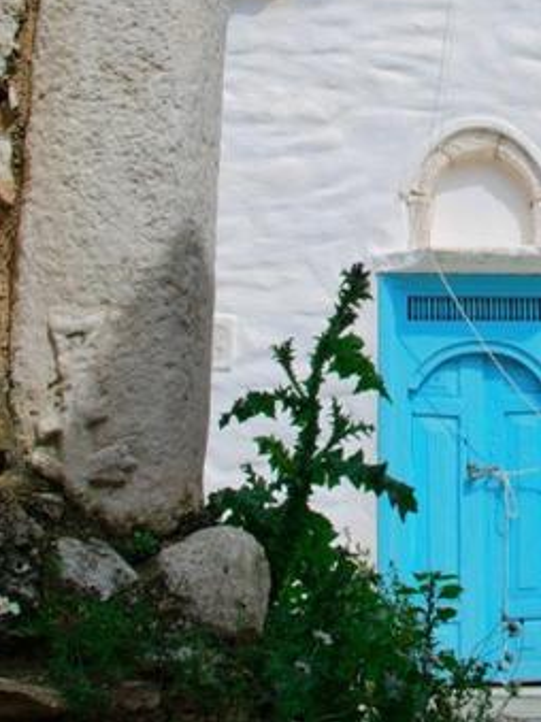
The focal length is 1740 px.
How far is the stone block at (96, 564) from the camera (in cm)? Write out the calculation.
Edges: (53, 548), (137, 576)
Actual size ≈ 13.3 cm
Apparent size = sqrt((137 - 53)^2 + (576 - 548)^2) = 89 px
Depth = focal length * actual size / apparent size = 1740 * 13.3 / 89 = 260.0 cm
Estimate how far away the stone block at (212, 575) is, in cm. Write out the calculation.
Edges: (155, 575), (270, 575)
Actual size ≈ 17.7 cm
Apparent size = 270 - 155 = 115 px
Depth = focal length * actual size / apparent size = 1740 * 17.7 / 115 = 267.8 cm
